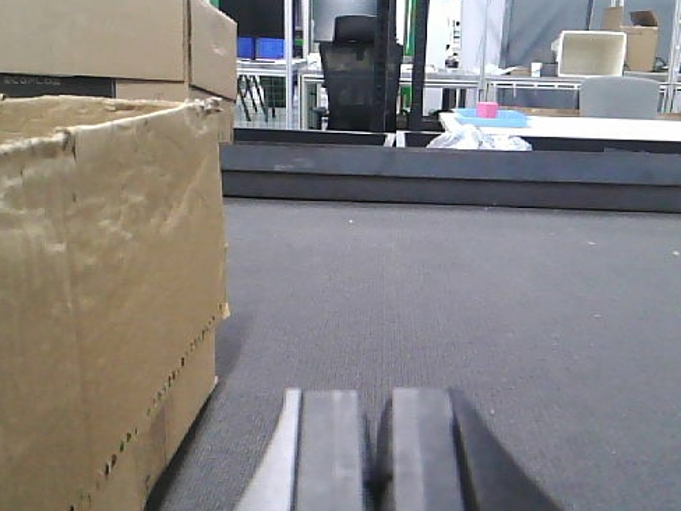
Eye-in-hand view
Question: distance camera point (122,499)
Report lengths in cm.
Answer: 30.1 centimetres

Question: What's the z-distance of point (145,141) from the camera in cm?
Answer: 31.0 centimetres

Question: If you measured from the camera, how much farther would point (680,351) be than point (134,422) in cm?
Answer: 23.4 centimetres

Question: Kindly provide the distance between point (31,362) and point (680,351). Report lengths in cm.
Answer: 49.8 centimetres

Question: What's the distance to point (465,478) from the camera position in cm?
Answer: 8.8 centimetres

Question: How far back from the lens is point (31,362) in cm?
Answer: 21.1 centimetres

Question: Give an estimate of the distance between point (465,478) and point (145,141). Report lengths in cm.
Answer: 25.7 centimetres

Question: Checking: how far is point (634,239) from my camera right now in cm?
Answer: 84.7 centimetres

